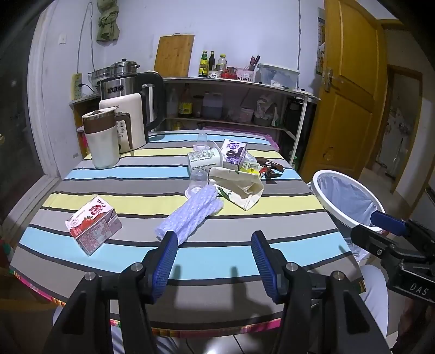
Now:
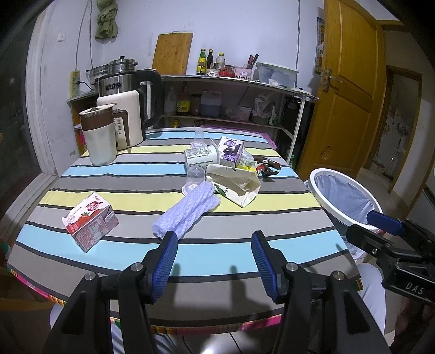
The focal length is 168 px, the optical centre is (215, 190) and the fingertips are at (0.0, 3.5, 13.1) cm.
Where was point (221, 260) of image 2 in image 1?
[222, 261]
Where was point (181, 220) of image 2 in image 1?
[185, 224]
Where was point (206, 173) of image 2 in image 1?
[209, 176]
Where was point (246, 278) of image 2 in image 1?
[248, 281]
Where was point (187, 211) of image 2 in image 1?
[191, 214]
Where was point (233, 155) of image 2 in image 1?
[236, 157]
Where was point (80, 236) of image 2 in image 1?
[83, 239]
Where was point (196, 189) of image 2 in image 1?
[199, 192]
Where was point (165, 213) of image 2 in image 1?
[168, 217]
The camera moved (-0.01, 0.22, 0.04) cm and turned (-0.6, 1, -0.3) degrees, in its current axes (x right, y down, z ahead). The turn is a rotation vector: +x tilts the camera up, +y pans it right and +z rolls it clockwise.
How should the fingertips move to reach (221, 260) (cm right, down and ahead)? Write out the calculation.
In image 1: (222, 261)
Lens distortion: small
With the camera's turn undone = (222, 261) rotated by (0.6, -1, 0.3) degrees = (219, 259)
Disparity in x = 219 - 221 = -2 px, too small to triangulate
Depth ≈ 18.5 cm
Right of the camera ≈ 0.6 cm
Down from the camera ≈ 8.2 cm
From the fingertips = (right, down, depth) - fingertips = (0.6, 8.2, 18.5) - (0.0, 3.5, 13.1) = (0.6, 4.7, 5.4) cm
Between the fingers? no
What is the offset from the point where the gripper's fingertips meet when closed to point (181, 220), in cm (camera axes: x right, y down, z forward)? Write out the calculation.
In image 1: (185, 224)
Lens distortion: small
With the camera's turn undone = (185, 224) rotated by (0.6, -1, 0.3) degrees = (182, 222)
Disparity in y = 222 - 220 = 2 px, too small to triangulate
Depth ≈ 20.1 cm
Right of the camera ≈ -4.2 cm
Down from the camera ≈ 3.7 cm
From the fingertips = (right, down, depth) - fingertips = (-4.2, 3.7, 20.1) - (0.0, 3.5, 13.1) = (-4.2, 0.2, 7.0) cm
Between the fingers? no
